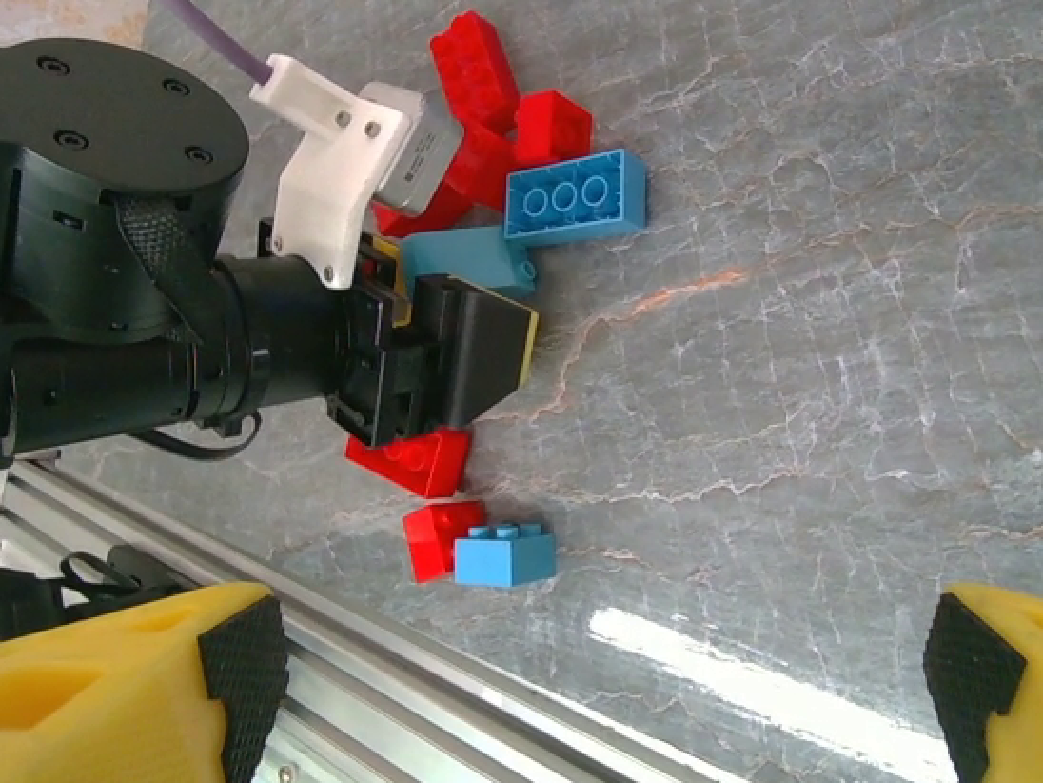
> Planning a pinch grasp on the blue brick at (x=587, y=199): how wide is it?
It measures about 3.5cm.
